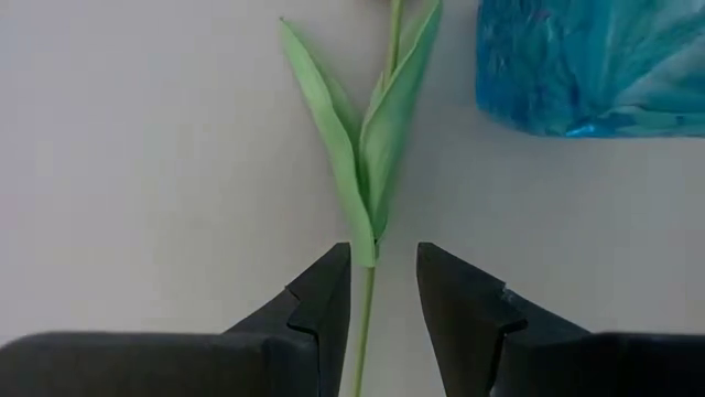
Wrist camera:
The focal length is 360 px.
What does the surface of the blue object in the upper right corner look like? Shiny and wrinkled
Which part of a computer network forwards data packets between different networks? A router
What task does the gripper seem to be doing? It seems to be reaching to pick up a flower by its stem.
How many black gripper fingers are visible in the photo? There are two black gripper fingers.
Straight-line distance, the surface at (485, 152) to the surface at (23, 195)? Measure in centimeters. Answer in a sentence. The segment joining the surface at (485, 152) and the surface at (23, 195) has a length of 19.0 centimeters.
